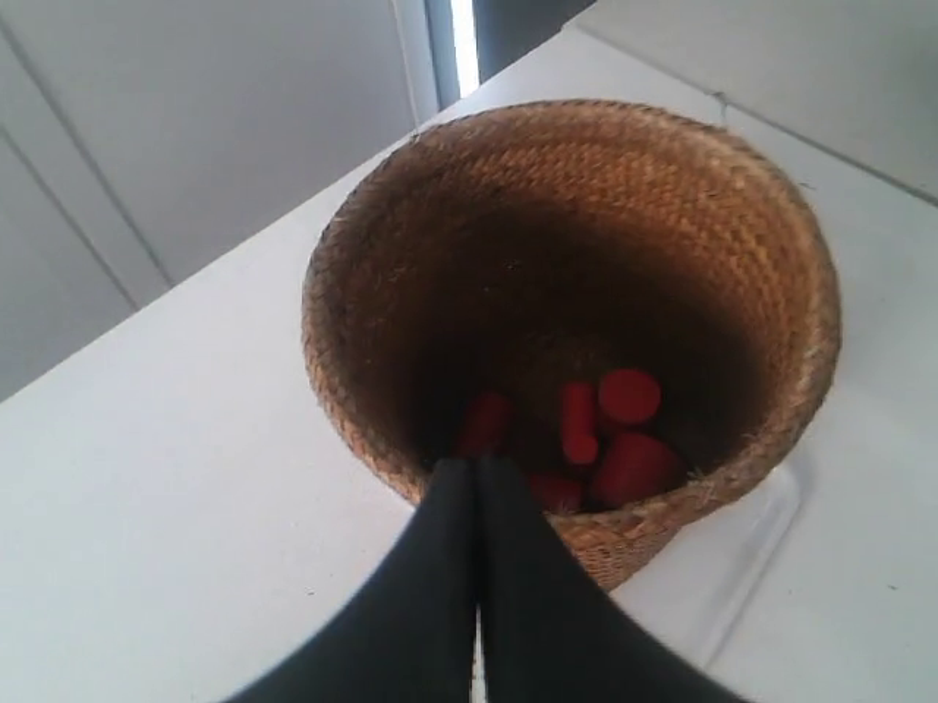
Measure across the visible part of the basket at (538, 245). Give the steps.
True size ≈ 26.1 cm
Edges: (338, 213), (806, 422)
Size in pixels = sqrt((806 - 338)^2 + (422 - 213)^2) = 513 px
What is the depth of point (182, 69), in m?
1.01
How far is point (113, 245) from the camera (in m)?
1.08
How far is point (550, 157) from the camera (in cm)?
45.4
